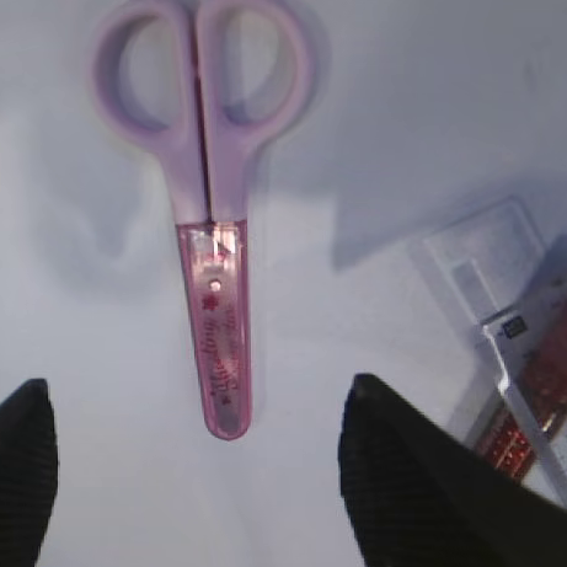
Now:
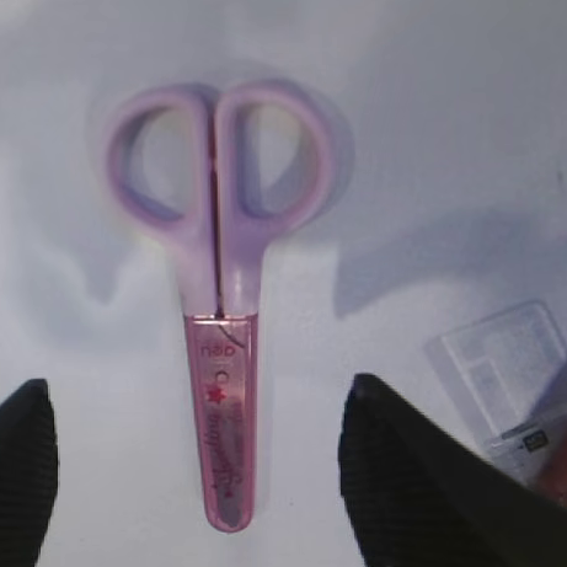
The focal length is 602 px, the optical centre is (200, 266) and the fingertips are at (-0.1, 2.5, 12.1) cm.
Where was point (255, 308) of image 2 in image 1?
[243, 214]
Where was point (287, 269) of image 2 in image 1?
[273, 183]
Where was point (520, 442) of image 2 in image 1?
[500, 328]
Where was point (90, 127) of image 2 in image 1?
[78, 38]
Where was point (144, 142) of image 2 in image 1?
[130, 54]
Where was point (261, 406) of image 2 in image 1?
[254, 312]
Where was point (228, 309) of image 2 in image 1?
[217, 216]
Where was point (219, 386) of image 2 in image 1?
[213, 294]
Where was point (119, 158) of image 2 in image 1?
[107, 71]
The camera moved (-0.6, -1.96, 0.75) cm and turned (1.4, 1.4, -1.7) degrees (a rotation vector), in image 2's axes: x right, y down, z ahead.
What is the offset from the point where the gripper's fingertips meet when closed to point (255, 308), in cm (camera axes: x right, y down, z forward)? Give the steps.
Match in image 1: (243, 214)
Lens distortion: small
Corrected for the turn = (243, 214) rotated by (-1.4, -1.4, 1.7) degrees = (229, 230)
Parallax in y = 230 − 308 = -78 px
Pixels from centre = 230 − 266 = -36 px
Depth = (focal length × move down − pixels from centre × move ahead) / parallax = (602 × (-1.96) − (-36) × 0.75) / (-78) = (-1179.92 − (-27)) / (-78) = -1152.92 / (-78) = 14.8 cm
Right of the camera = (x − centre x) × depth / focal length = (255 − 200) × 14.8 / 602 = 1.4 cm
Down from the camera = (y − centre y) × depth / focal length = (308 − 266) × 14.8 / 602 = 1.0 cm
From the fingertips = (right, down, depth) − fingertips = (1.4, 1.0, 14.8) − (-0.1, 2.5, 12.1) = (1.5, -1.5, 2.7) cm
Would the fingertips close on that exact spot? no
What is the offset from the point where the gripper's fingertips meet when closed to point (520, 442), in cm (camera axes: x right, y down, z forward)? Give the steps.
Match in image 1: (500, 328)
Lens distortion: small
Corrected for the turn = (500, 328) rotated by (-1.4, -1.4, 1.7) degrees = (481, 351)
Parallax in y = 351 − 442 = -91 px
Pixels from centre = 351 − 266 = 85 px
Depth = (focal length × move down − pixels from centre × move ahead) / parallax = (602 × (-1.96) − 85 × 0.75) / (-91) = (-1179.92 − 63.75) / (-91) = -1243.67 / (-91) = 13.7 cm
Right of the camera = (x − centre x) × depth / focal length = (520 − 200) × 13.7 / 602 = 7.3 cm
Down from the camera = (y − centre y) × depth / focal length = (442 − 266) × 13.7 / 602 = 4.0 cm
From the fingertips = (right, down, depth) − fingertips = (7.3, 4.0, 13.7) − (-0.1, 2.5, 12.1) = (7.4, 1.5, 1.6) cm
Would the fingertips close on that exact spot? no
